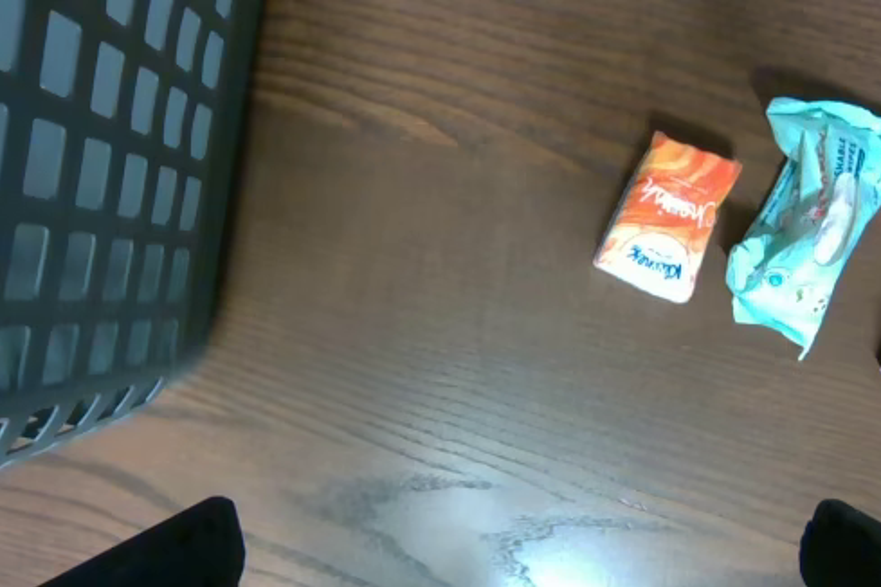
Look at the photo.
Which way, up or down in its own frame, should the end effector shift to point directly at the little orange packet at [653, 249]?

In the tool frame, pointing straight at the little orange packet at [653, 249] requires the gripper to move down.

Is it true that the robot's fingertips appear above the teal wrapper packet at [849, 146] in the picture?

No.

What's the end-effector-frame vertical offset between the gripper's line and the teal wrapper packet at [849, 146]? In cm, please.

The gripper's vertical error to the teal wrapper packet at [849, 146], expressed in its own frame, is 2.8 cm up.

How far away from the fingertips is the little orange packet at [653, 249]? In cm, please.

The separation between the fingertips and the little orange packet at [653, 249] measures 21.4 cm.

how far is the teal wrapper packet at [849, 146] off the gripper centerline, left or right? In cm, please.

The sideways correction needed to align the end effector with the teal wrapper packet at [849, 146] is 15.4 cm right.

